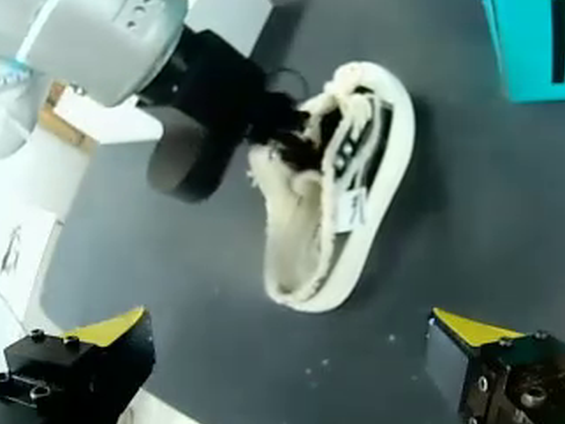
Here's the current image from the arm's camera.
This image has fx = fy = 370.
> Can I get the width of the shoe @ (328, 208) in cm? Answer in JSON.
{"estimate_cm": 13.0}
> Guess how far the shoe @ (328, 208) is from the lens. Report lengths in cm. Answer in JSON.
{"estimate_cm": 29.5}
